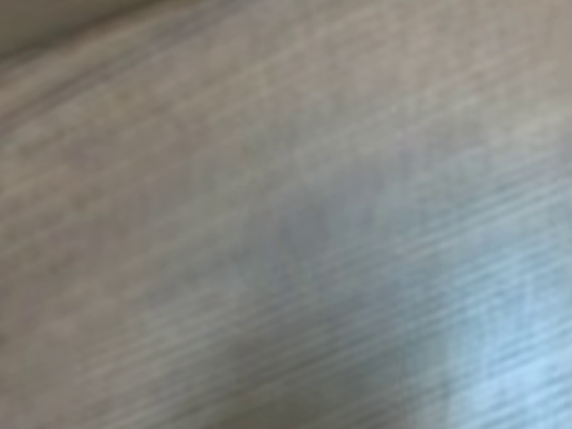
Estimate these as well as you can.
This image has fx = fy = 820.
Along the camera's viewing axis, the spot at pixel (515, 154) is 22.3 centimeters out.
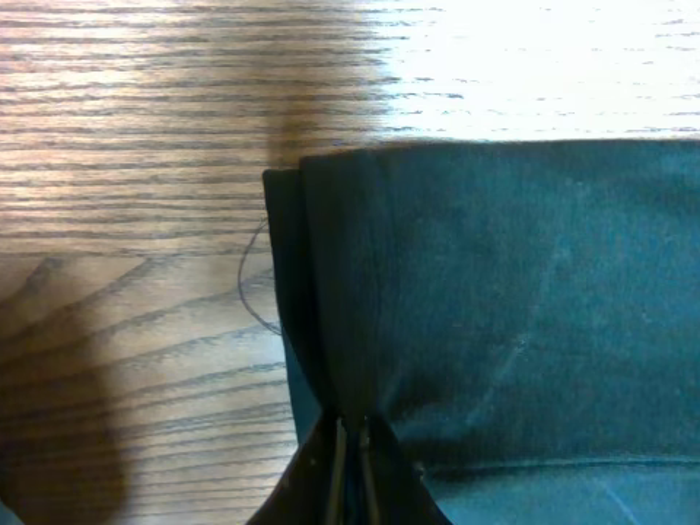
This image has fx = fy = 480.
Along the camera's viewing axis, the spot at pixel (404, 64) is 13.1 centimeters out.
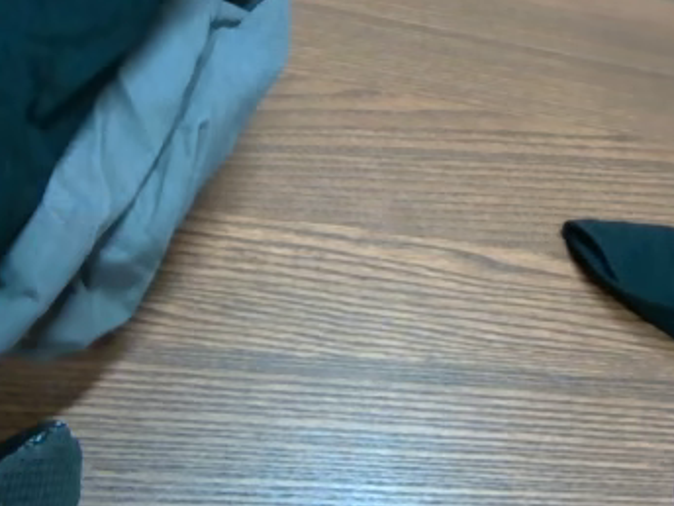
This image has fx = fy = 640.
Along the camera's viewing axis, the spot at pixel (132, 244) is 19.3 centimeters out.
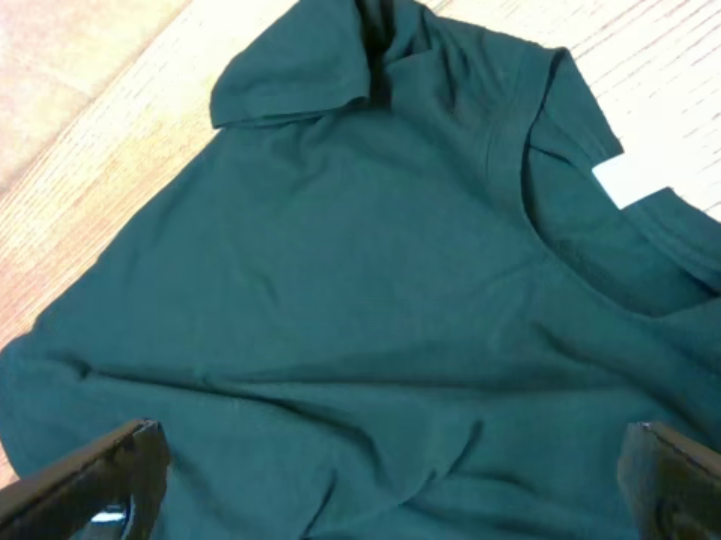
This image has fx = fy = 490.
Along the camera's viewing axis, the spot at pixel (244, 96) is 37.2 centimeters out.
